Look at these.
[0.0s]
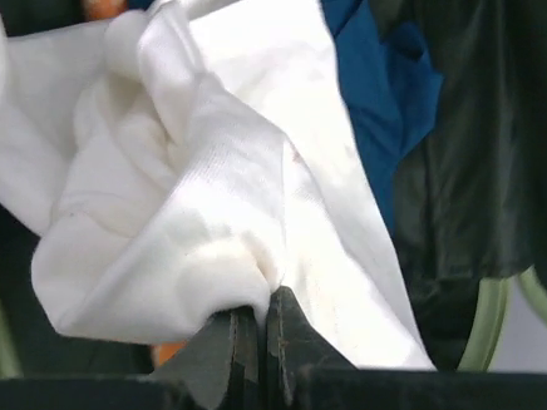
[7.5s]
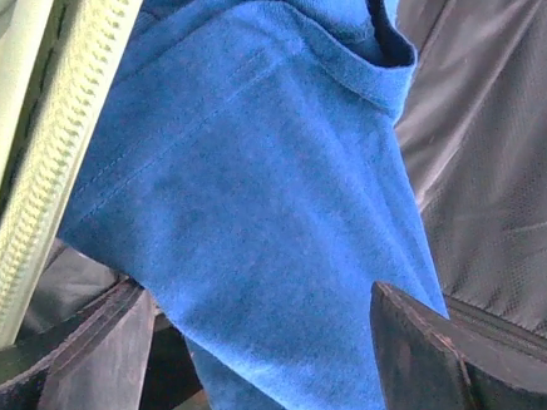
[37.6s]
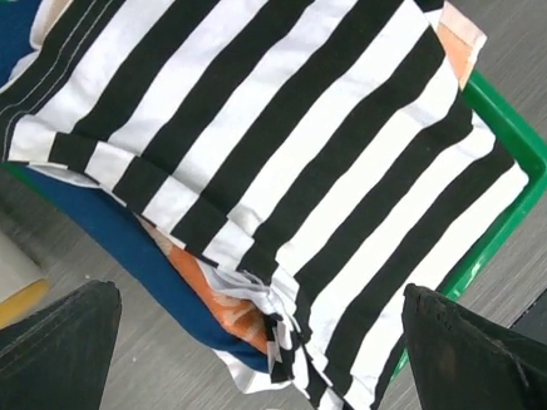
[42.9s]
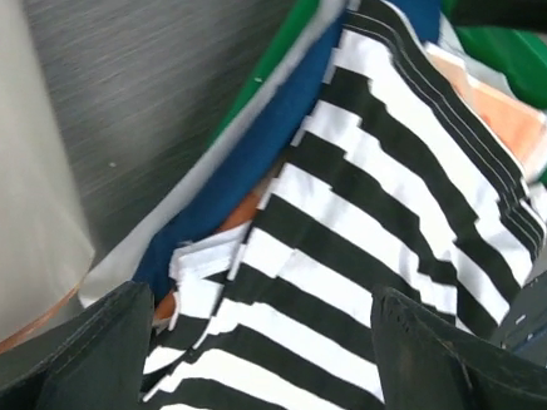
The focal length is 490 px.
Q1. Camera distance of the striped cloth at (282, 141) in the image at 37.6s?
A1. 270 mm

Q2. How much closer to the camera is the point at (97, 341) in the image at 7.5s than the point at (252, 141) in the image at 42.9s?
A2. 154 mm

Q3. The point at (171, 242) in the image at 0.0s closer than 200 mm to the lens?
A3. yes

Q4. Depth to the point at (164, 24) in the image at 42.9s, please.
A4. 333 mm

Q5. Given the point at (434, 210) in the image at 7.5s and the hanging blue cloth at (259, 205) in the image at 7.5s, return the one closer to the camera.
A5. the hanging blue cloth at (259, 205) in the image at 7.5s

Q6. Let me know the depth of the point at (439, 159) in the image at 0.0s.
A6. 424 mm

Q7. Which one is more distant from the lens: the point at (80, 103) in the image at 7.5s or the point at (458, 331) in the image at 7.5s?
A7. the point at (458, 331) in the image at 7.5s

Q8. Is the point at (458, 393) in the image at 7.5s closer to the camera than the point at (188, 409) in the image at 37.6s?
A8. yes

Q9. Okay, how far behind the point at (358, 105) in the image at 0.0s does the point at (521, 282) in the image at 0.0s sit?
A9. 76 mm

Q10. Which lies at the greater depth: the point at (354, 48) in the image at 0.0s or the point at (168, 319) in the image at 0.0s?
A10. the point at (354, 48) in the image at 0.0s

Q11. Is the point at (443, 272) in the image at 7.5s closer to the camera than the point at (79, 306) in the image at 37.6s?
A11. no

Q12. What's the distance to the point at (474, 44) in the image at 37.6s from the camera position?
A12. 329 mm

